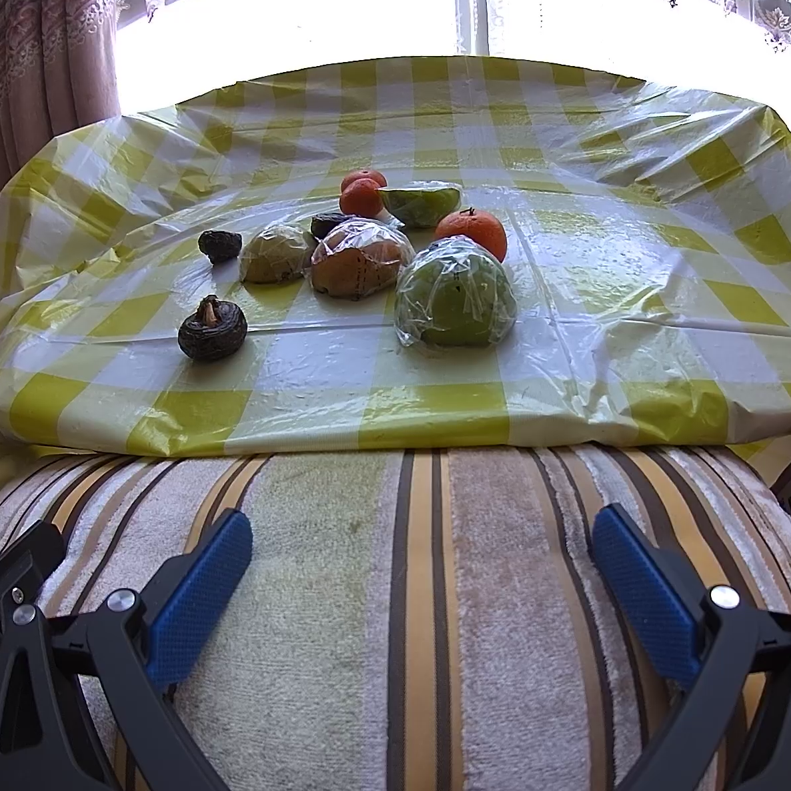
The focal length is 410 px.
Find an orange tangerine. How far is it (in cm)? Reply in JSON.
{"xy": [473, 231], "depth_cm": 22.2}
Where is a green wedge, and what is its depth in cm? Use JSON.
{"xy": [420, 203], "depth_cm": 27.6}
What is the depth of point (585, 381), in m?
0.17
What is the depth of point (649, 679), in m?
0.07
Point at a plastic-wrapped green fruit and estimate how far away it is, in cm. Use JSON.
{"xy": [455, 301], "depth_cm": 18.3}
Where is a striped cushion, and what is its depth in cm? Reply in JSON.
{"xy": [425, 593], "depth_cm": 10.3}
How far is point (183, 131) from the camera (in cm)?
47.0
